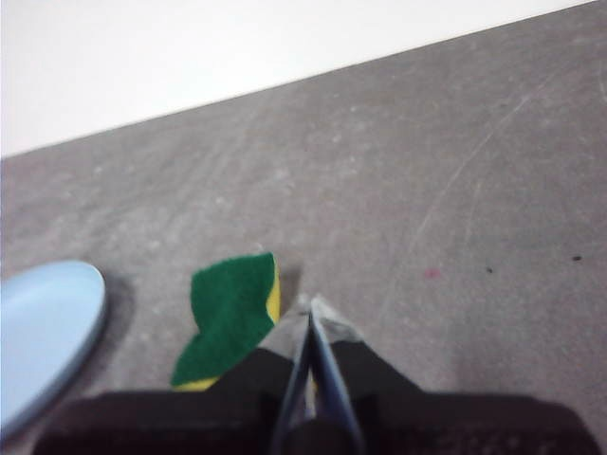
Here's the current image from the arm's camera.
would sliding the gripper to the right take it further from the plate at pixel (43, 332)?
Yep

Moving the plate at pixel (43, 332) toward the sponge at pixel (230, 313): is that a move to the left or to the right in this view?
Right

